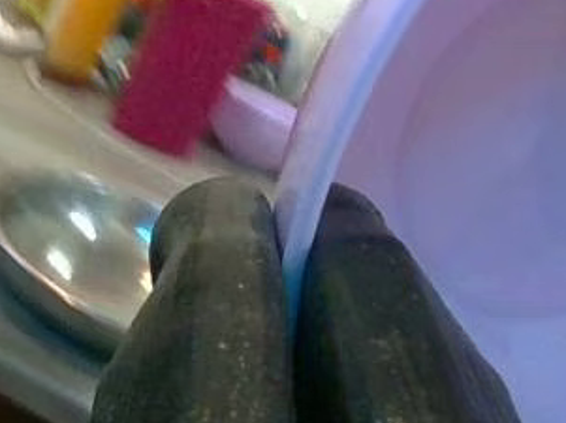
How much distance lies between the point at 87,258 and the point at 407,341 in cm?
36.7

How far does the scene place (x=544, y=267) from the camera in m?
0.147

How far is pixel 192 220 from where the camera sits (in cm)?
7.7

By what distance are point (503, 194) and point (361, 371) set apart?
0.272 ft

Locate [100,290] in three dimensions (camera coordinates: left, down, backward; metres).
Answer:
(0.098, 0.042, -0.402)

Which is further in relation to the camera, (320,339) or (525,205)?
(525,205)

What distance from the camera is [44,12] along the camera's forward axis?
0.868m

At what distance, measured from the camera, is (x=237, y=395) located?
59mm

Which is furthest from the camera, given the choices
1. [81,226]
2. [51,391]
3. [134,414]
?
[81,226]

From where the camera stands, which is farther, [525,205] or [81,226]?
[81,226]

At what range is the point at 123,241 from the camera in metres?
0.433

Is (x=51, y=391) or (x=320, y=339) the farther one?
(x=51, y=391)

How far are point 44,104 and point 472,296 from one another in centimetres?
60.7

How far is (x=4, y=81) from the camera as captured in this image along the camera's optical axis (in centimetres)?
68.2

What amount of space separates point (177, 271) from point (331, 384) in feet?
0.055

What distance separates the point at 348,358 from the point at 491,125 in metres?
0.079

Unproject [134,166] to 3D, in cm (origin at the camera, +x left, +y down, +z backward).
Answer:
(13.0, -3.9, -65.1)

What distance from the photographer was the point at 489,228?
141mm

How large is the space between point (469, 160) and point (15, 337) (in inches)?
10.17

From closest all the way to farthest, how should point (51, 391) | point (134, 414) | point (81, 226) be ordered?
1. point (134, 414)
2. point (51, 391)
3. point (81, 226)

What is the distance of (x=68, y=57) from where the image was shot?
0.729m

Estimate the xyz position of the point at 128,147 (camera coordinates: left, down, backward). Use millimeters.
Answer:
(144, -59, -694)

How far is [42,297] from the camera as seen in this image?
0.336 m
